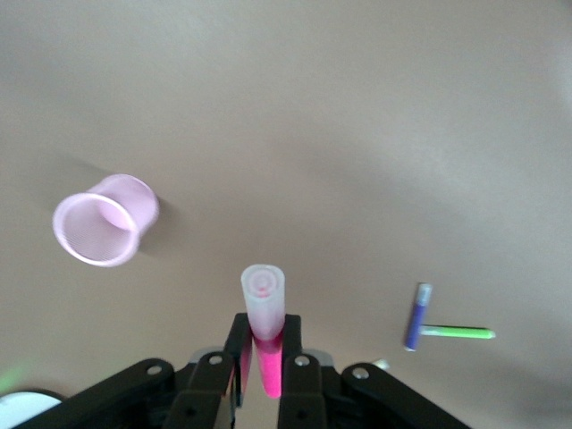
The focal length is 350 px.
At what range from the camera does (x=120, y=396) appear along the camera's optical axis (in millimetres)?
97

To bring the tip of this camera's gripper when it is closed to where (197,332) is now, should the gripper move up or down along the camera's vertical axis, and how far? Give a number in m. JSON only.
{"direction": "down", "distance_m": 0.128}

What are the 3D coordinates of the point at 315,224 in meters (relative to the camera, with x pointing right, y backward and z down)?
(0.039, -0.514, 0.010)

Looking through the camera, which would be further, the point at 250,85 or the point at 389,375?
the point at 250,85

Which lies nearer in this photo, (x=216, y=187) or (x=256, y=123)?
(x=256, y=123)

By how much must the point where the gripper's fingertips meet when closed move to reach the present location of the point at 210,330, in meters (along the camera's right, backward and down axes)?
(-0.119, -0.410, 0.124)

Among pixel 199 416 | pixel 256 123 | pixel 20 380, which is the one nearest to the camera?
pixel 199 416

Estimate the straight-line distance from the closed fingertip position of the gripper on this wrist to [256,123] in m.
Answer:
0.347

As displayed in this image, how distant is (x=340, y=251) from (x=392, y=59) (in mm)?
275

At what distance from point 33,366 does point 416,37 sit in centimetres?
77.4

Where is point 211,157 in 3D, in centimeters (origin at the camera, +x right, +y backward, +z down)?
(-10.4, -46.8, -8.2)

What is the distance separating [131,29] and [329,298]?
0.462 metres

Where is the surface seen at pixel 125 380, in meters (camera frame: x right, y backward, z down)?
(-0.050, -0.105, 0.049)

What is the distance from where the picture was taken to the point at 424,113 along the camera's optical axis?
46.1cm

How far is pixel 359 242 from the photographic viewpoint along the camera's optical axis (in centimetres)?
53.0

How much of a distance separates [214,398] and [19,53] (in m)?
0.498

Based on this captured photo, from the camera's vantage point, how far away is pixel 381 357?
2.032 feet

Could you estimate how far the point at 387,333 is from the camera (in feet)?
1.967

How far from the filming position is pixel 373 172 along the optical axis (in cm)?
48.8

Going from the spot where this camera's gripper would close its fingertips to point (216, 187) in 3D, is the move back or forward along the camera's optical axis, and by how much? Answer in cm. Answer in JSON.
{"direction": "forward", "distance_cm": 32.0}

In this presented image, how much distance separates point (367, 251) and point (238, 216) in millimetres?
206

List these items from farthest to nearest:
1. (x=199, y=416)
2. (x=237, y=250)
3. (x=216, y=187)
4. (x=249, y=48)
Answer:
(x=237, y=250), (x=216, y=187), (x=249, y=48), (x=199, y=416)

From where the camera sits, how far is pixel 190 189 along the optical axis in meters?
0.482

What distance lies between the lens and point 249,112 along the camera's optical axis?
0.448 meters

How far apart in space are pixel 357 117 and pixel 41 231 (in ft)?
1.549

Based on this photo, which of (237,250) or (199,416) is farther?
(237,250)

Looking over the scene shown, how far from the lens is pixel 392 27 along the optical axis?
42.0 centimetres
